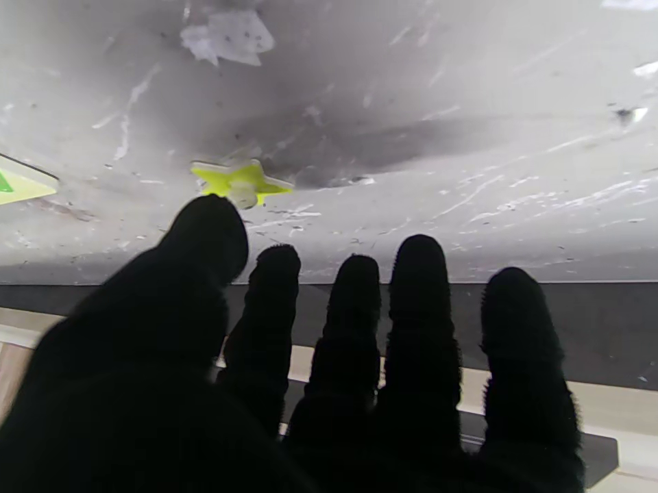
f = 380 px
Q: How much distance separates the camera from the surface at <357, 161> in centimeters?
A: From where the picture was taken, the surface at <357, 161> is about 14.6 centimetres away.
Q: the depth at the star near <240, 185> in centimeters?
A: The star near <240, 185> appears at a camera distance of 16.7 centimetres.
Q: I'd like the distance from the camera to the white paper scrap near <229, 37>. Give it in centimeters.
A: Measured from the camera, the white paper scrap near <229, 37> is 8.7 centimetres away.
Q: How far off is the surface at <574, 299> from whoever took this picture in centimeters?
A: From where the picture was taken, the surface at <574, 299> is about 34.3 centimetres away.
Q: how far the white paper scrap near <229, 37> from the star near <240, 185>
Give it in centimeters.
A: In the real scene, the white paper scrap near <229, 37> and the star near <240, 185> are separated by 8.5 centimetres, point to point.
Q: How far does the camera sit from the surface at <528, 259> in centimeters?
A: Looking through the camera, the surface at <528, 259> is about 28.2 centimetres away.
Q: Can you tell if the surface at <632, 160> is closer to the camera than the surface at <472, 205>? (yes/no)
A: yes
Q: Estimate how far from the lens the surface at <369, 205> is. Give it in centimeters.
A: The surface at <369, 205> is at a depth of 19.2 centimetres.
